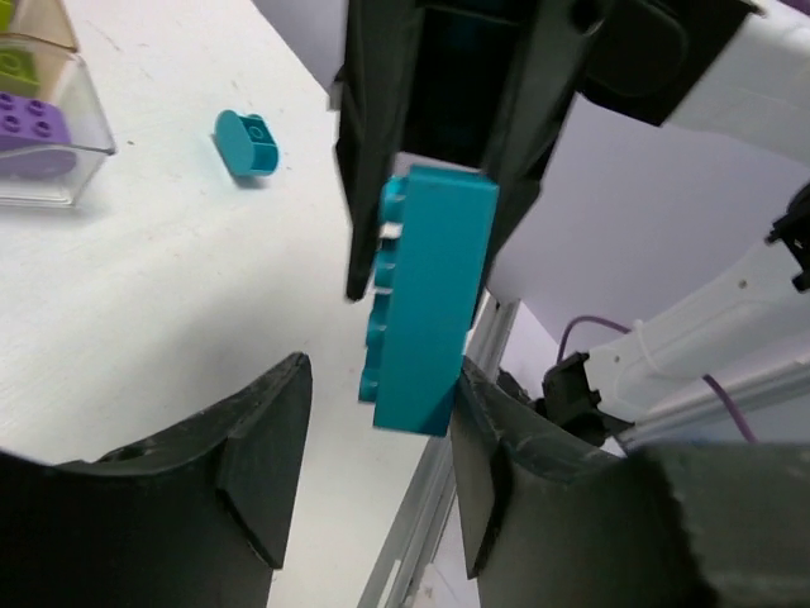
In top-left-origin pixel coordinates, would checking whether the y of the purple brick near (32, 126) is below the y of the teal brick near (430, 290) numerically return true?
[A] yes
[B] no
Answer: [A] yes
To help a person at the camera spot the purple brick near (32, 126), should I tell them it's right or left of the teal brick near (430, 290)?
[A] left
[B] right
Answer: [A] left
In a swap of the teal brick near (430, 290) and the purple brick near (32, 126), is the purple brick near (32, 126)'s trip across the image toward the left or right?
[A] left
[B] right
Answer: [B] right
